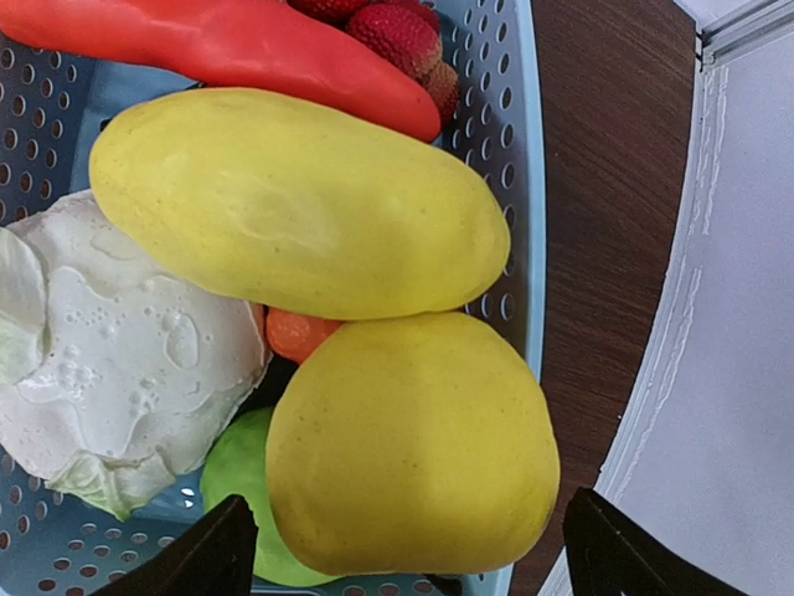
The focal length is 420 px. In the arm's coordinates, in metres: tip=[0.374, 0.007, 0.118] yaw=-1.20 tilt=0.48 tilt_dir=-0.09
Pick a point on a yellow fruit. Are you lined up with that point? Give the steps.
Yellow fruit: pixel (414, 462)
Spot straight below the gripper: (410, 520)
Gap right in the image: about -0.002 m
Gap up in the image: about 0.021 m
Image right, in the arm's axes = (cos(yaw), sin(yaw)) = (cos(-1.20), sin(-1.20)) = (0.362, -0.932)
Image up, in the arm's axes = (-sin(yaw), cos(yaw)) = (0.932, 0.362)
Move = gap right * image right + gap up * image up = -0.002 * (0.362, -0.932) + 0.021 * (0.932, 0.362) = (0.019, 0.009) m
Target = tip + move = (0.374, 0.007) + (0.019, 0.009) = (0.393, 0.016) m
Length of the move = sqrt(0.019^2 + 0.009^2) = 0.021 m
Lined up (within 0.02 m)? 0.021 >= 0.02, so no
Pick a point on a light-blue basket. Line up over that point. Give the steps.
Light-blue basket: pixel (500, 96)
Spot straight below the gripper: (410, 520)
Gap right in the image: about 0.045 m
Gap up in the image: about 0.127 m
Image right, in the arm's axes = (cos(yaw), sin(yaw)) = (cos(-1.20), sin(-1.20)) = (0.362, -0.932)
Image up, in the arm's axes = (-sin(yaw), cos(yaw)) = (0.932, 0.362)
Move = gap right * image right + gap up * image up = 0.045 * (0.362, -0.932) + 0.127 * (0.932, 0.362) = (0.135, 0.004) m
Target = tip + move = (0.374, 0.007) + (0.135, 0.004) = (0.509, 0.011) m
Length of the move = sqrt(0.135^2 + 0.004^2) = 0.135 m
Lined up before moving (within 0.02 m)? 0.135 >= 0.02, so no
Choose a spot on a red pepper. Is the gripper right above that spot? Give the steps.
Red pepper: pixel (261, 44)
Spot straight below the gripper: (410, 520)
Gap right in the image: about -0.037 m
Gap up in the image: about 0.123 m
Image right, in the arm's axes = (cos(yaw), sin(yaw)) = (cos(-1.20), sin(-1.20)) = (0.362, -0.932)
Image up, in the arm's axes = (-sin(yaw), cos(yaw)) = (0.932, 0.362)
Move = gap right * image right + gap up * image up = -0.037 * (0.362, -0.932) + 0.123 * (0.932, 0.362) = (0.101, 0.079) m
Target = tip + move = (0.374, 0.007) + (0.101, 0.079) = (0.475, 0.086) m
Length of the move = sqrt(0.101^2 + 0.079^2) = 0.128 m
Lined up (within 0.02 m)? 0.128 >= 0.02, so no
